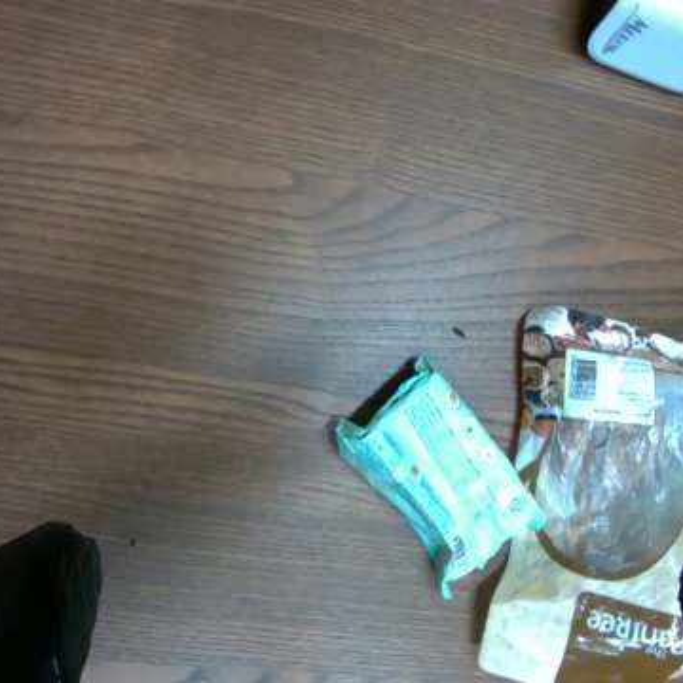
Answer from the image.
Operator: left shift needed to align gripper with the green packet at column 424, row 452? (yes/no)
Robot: No.
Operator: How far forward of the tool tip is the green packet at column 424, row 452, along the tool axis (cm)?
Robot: I'd say 20.6 cm.
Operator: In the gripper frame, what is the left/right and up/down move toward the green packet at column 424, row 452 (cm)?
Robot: It's 2.1 cm to the right and 13.0 cm down in the gripper's frame.
